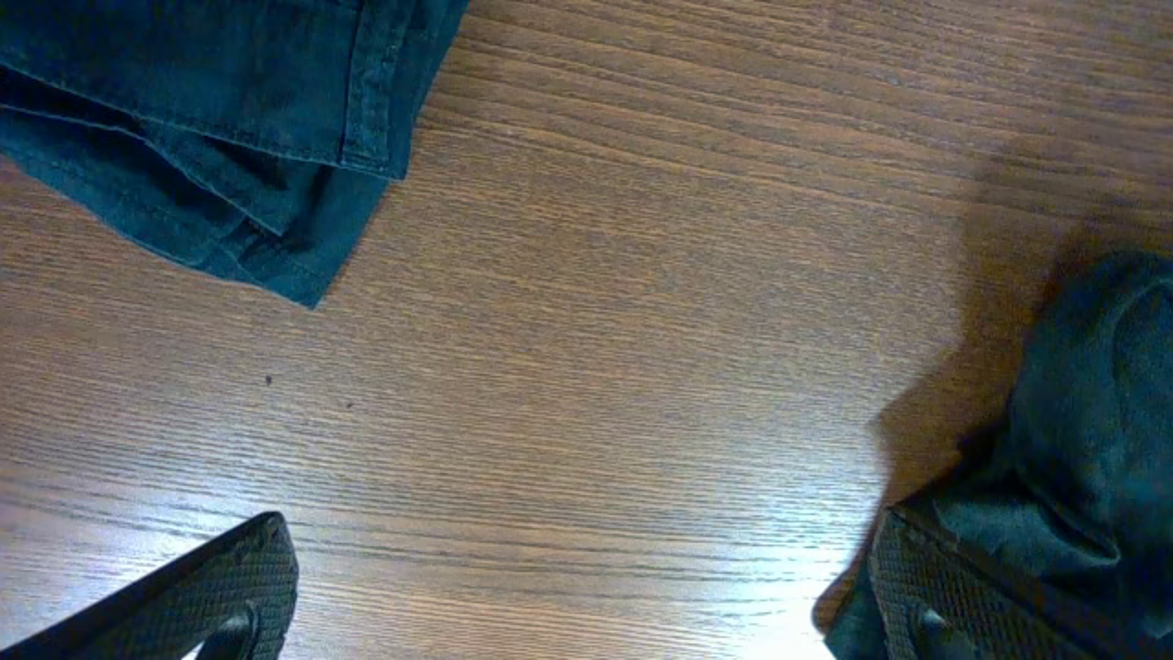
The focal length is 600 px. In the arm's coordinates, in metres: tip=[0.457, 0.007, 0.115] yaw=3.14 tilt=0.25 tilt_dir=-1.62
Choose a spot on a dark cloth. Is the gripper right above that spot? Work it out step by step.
Dark cloth: at (209, 116)
Spot straight below the gripper: (581, 356)
Error right in the picture ≈ -0.101 m
Error up in the picture ≈ 0.077 m
Picture right, in the arm's axes = (cos(yaw), sin(yaw)) = (cos(3.14), sin(3.14)) = (-1.000, 0.002)
Picture up, in the arm's axes = (-sin(yaw), cos(yaw)) = (-0.002, -1.000)
Move = error right × picture right + error up × picture up = -0.101 × (-1.000, 0.002) + 0.077 × (-0.002, -1.000) = (0.101, -0.077) m
Goal = tip + move = (0.457, 0.007) + (0.101, -0.077) = (0.558, -0.070) m
Distance to move = √(0.101² + (-0.077)²) = 0.127 m
Lined up (within 0.02 m)? 0.127 ≥ 0.02, so no
